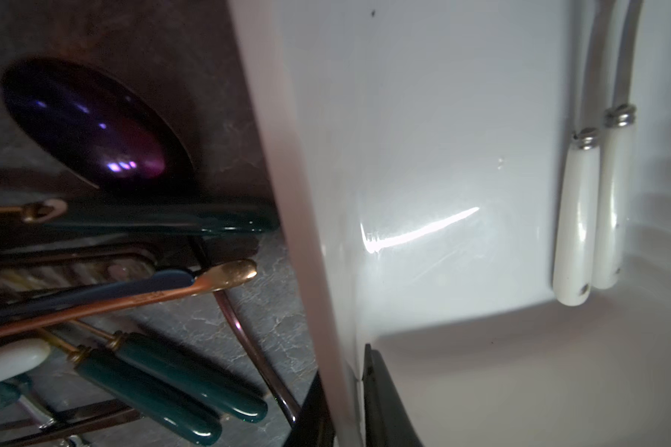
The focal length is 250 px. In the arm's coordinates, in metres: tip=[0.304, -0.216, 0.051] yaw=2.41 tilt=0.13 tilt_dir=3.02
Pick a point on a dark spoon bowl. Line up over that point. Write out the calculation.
Dark spoon bowl: pixel (75, 109)
Where the gripper would land: (345, 299)
Gap right in the picture ≈ -0.073 m
Gap up in the picture ≈ 0.083 m
Picture right, in the arm's axes = (cos(yaw), sin(yaw)) = (cos(2.41), sin(2.41)) = (-0.744, 0.668)
Picture up, in the arm's axes = (-sin(yaw), cos(yaw)) = (-0.668, -0.744)
Move = gap right × picture right + gap up × picture up = -0.073 × (-0.744, 0.668) + 0.083 × (-0.668, -0.744) = (-0.001, -0.111) m
Target = tip + move = (0.304, -0.216) + (-0.001, -0.111) = (0.303, -0.327) m
Distance to move = √((-0.001)² + (-0.111)²) = 0.111 m
Lined up before the move (within 0.02 m)? 0.111 ≥ 0.02, so no
